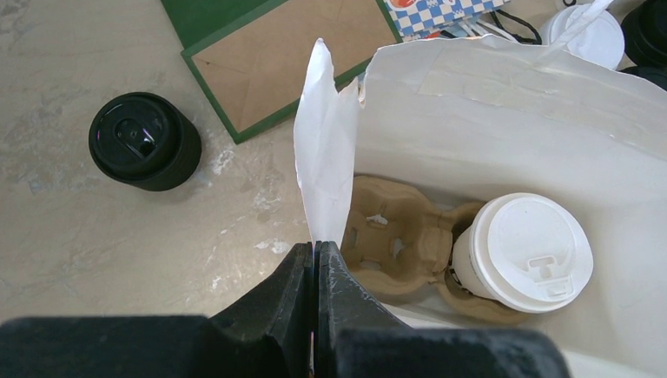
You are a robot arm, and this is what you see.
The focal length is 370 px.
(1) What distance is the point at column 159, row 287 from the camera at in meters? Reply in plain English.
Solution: The camera is 0.378m from the point at column 159, row 287.
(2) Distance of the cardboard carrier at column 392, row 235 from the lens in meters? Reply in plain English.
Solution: I'd estimate 0.352m.
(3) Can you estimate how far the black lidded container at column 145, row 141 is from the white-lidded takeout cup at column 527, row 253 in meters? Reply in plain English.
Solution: My estimate is 0.332m.
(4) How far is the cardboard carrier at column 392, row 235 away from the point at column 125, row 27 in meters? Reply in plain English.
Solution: 0.379m
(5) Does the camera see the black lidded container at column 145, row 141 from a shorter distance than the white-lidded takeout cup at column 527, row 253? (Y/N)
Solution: N
